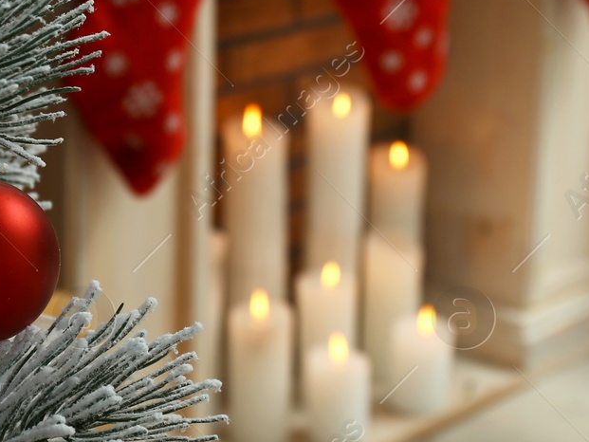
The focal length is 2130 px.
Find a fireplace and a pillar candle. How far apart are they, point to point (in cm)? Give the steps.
Fireplace: pixel (285, 14), depth ≈ 267.3 cm
Pillar candle: pixel (256, 206), depth ≈ 250.5 cm
Difference across the image ≈ 23.7 cm
Depth difference = 267.3 - 250.5 = 16.8 cm
Straight-line distance = √(difference across the image² + depth difference²) = √(23.7² + 16.8²) = 29.1 cm
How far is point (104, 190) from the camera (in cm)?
217.5
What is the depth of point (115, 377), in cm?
129.1
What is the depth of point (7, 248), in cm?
128.7
